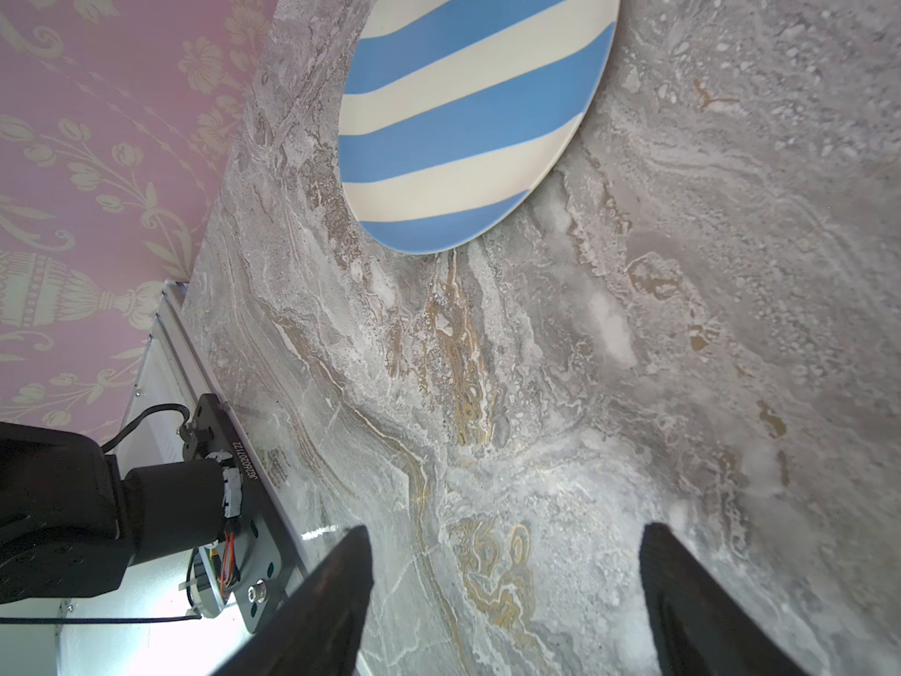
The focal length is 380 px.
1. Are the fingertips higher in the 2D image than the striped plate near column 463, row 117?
No.
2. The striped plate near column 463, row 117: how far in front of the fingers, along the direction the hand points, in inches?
Estimated 7.3 in.
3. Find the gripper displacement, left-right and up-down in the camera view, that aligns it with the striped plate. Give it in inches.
0.8 in to the left and 3.6 in up should do it.
